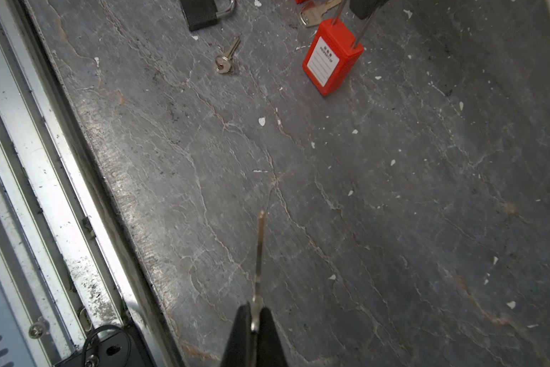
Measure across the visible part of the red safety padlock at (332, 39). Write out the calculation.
Real size ≈ 4.1 cm
Opposite edges: (318, 29), (359, 57)
Size in the image = sqrt((359 - 318)^2 + (57 - 29)^2) = 50 px
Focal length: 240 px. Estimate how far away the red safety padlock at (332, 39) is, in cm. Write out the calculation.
Depth = focal length * real size / size in the image = 240 * 4.1 / 50 = 19.7 cm
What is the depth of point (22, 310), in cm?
19.5
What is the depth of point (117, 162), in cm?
21.4
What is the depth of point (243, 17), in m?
0.239
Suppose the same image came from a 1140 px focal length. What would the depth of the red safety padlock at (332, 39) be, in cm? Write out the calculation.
Depth = focal length * real size / size in the image = 1140 * 4.1 / 50 = 93.5 cm
